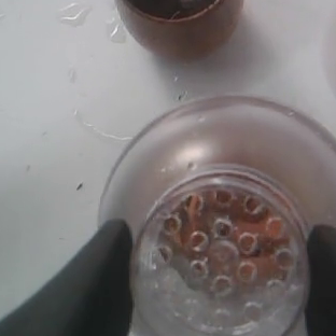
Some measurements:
<question>camera to the spot at (245, 17) distance pls
Use m. Tell me briefly.</question>
<answer>Close to 0.32 meters.</answer>
<question>Guess how far the spot at (272, 295) is from the lens. Use m. Tell me briefly.</question>
<answer>I'd estimate 0.09 meters.</answer>
<question>For this image, determine the depth of the spot at (105, 98). Use m. Tell me briefly.</question>
<answer>Estimated at 0.33 meters.</answer>
